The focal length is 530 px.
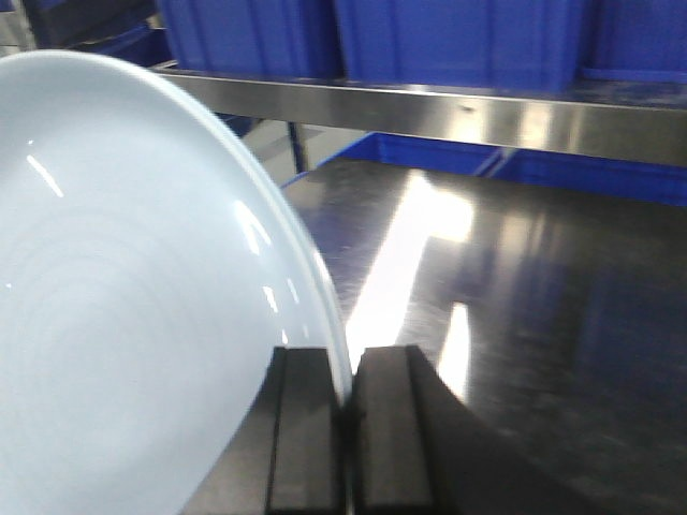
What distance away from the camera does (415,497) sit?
0.073 m

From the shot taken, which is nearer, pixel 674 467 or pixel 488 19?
pixel 674 467

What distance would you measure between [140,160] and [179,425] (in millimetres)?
82

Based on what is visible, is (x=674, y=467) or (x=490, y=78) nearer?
(x=674, y=467)

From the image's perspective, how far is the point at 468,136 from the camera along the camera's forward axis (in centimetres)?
60.1

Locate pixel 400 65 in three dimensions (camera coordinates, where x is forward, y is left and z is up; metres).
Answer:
(0.724, -0.078, 0.235)

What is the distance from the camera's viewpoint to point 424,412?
8.8 centimetres

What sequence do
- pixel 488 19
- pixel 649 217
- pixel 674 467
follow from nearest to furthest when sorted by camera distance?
pixel 674 467
pixel 649 217
pixel 488 19

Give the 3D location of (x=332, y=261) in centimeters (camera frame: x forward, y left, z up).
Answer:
(55.2, 1.1, -2.2)

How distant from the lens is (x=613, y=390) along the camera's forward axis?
372mm

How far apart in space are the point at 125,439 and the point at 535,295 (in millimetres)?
382

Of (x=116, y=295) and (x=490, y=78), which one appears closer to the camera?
(x=116, y=295)

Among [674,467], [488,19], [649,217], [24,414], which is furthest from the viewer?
[488,19]

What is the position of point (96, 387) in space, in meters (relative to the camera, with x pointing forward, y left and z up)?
(0.176, 0.081, -0.049)

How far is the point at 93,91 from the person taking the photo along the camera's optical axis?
14.3 cm

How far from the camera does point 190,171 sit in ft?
0.474

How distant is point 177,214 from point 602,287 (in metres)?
0.418

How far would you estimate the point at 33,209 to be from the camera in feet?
0.547

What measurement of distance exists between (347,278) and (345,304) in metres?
0.041

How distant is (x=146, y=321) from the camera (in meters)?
0.169

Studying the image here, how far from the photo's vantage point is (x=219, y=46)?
0.789 meters

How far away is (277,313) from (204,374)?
0.127ft

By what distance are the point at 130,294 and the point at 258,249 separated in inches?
2.18
